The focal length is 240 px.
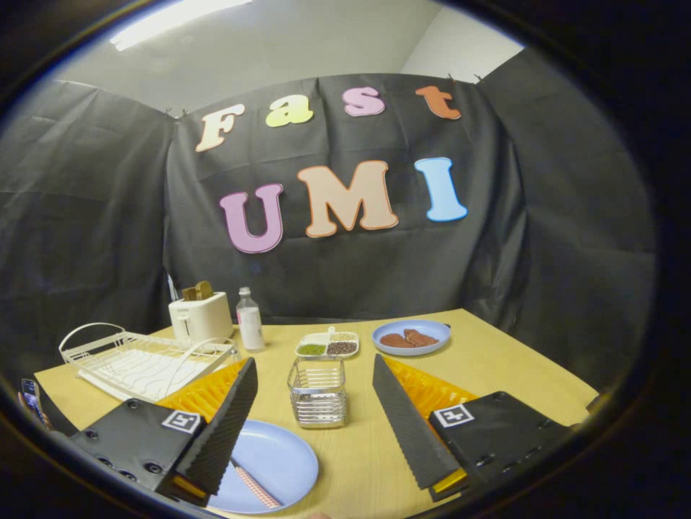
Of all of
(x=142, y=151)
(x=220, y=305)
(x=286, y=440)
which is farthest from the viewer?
(x=142, y=151)

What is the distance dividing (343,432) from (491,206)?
95.4 cm

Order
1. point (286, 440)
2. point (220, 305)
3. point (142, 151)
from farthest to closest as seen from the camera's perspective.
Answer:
point (142, 151) > point (220, 305) > point (286, 440)

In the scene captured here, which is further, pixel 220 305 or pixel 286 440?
pixel 220 305

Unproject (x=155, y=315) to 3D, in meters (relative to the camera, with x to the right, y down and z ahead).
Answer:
(-0.874, 0.292, 0.801)

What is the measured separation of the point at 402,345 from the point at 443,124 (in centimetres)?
102.5

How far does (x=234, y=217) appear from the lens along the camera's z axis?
0.94m

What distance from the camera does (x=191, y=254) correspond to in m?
0.94

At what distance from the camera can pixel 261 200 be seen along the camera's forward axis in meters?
0.93

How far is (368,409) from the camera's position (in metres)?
0.30

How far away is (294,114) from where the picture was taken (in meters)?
0.90

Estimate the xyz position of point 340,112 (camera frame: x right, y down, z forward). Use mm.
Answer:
(3, -775, 882)

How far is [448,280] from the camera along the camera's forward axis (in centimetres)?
82.7

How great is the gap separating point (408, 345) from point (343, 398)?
10.77 inches

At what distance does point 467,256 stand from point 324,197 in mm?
610

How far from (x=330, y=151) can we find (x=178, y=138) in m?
0.92

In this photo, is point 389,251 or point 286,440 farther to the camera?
point 389,251

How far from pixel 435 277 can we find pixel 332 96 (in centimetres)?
105.2

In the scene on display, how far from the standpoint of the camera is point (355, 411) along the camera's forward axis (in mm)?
294

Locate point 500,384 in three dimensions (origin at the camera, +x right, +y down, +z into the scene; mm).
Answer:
(286, 244, 290)

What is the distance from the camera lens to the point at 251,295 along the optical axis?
960mm

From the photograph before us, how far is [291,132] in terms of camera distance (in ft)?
2.96
